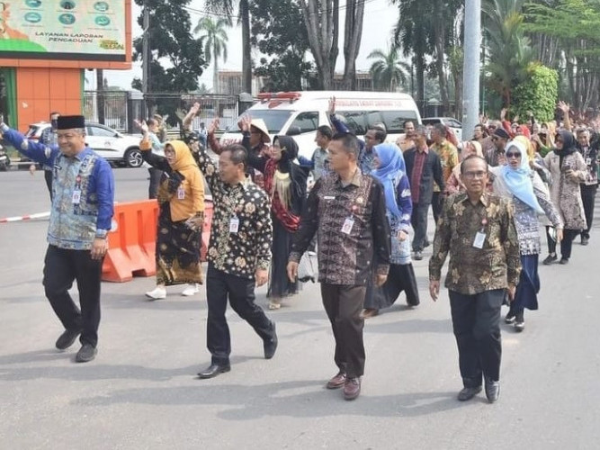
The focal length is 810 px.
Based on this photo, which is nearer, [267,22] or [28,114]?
[28,114]

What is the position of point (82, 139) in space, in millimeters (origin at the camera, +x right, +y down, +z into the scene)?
(-1665, -657, 6204)

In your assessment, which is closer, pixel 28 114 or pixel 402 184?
pixel 402 184

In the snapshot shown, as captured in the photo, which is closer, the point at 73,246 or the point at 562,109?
the point at 73,246

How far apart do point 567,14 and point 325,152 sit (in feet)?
85.8

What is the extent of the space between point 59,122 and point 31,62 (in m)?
27.1

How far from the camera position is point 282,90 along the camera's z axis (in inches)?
1975

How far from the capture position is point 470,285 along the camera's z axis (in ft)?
17.4

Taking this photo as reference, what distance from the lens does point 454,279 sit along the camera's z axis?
5.38 m

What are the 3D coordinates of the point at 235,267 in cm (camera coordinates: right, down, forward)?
(-46, 31, 582)

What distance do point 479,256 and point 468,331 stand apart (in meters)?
0.52

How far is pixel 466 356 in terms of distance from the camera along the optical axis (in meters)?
5.41

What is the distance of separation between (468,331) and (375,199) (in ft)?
3.54

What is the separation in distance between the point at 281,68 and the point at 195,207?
43513 mm

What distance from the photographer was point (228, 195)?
5.90m

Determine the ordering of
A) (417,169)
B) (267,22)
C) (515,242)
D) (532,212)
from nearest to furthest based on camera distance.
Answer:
(515,242) → (532,212) → (417,169) → (267,22)

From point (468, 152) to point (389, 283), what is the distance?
1513mm

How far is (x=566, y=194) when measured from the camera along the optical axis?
10.9m

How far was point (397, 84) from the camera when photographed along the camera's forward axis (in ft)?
209

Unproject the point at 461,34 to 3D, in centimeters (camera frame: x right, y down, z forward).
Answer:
(1030, -1217, 5187)

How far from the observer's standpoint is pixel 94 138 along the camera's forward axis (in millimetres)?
26691

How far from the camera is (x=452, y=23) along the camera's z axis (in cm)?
5065

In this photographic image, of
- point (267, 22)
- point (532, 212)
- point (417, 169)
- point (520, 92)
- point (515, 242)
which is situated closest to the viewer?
point (515, 242)
